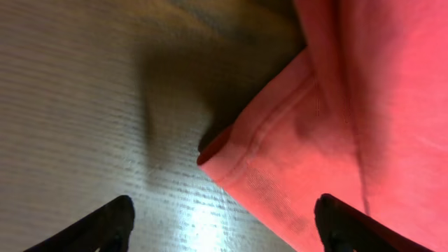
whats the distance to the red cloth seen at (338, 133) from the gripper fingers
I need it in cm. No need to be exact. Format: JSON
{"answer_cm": 7}
